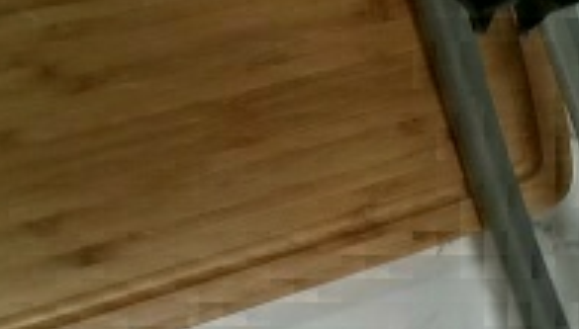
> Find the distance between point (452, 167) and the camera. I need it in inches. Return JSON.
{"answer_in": 15}
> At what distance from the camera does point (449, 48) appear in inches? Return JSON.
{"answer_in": 15}
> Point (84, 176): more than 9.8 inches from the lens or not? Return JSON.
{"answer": true}
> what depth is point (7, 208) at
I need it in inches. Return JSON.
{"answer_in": 14}
